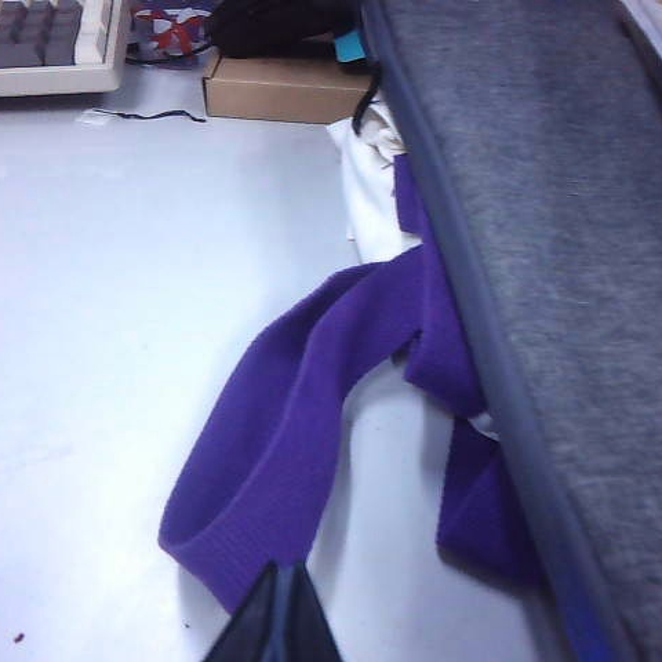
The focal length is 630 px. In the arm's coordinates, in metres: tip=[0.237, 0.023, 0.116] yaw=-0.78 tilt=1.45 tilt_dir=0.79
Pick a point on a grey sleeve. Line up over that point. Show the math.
Grey sleeve: pixel (585, 276)
Where the gripper would land: below the image
Error right in the image ≈ 0.088 m
Error up in the image ≈ 0.123 m
Image right, in the arm's axes = (cos(yaw), sin(yaw)) = (cos(-0.78), sin(-0.78)) = (0.711, -0.703)
Image up, in the arm's axes = (-sin(yaw), cos(yaw)) = (0.703, 0.711)
Move = error right * image right + error up * image up = 0.088 * (0.711, -0.703) + 0.123 * (0.703, 0.711) = (0.149, 0.026) m
Goal = tip + move = (0.237, 0.023) + (0.149, 0.026) = (0.386, 0.049) m
Length of the move = sqrt(0.149^2 + 0.026^2) = 0.151 m
Already lined up (within 0.02 m)? 0.151 >= 0.02, so no
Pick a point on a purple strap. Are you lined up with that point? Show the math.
Purple strap: pixel (295, 426)
Where the gripper would land: below the image
Error right in the image ≈ -0.007 m
Error up in the image ≈ 0.093 m
Image right, in the arm's axes = (cos(yaw), sin(yaw)) = (cos(-0.78), sin(-0.78)) = (0.711, -0.703)
Image up, in the arm's axes = (-sin(yaw), cos(yaw)) = (0.703, 0.711)
Move = error right * image right + error up * image up = -0.007 * (0.711, -0.703) + 0.093 * (0.703, 0.711) = (0.060, 0.071) m
Goal = tip + move = (0.237, 0.023) + (0.060, 0.071) = (0.297, 0.094) m
Length of the move = sqrt(0.060^2 + 0.071^2) = 0.093 m
Lined up (within 0.02 m)? 0.093 >= 0.02, so no
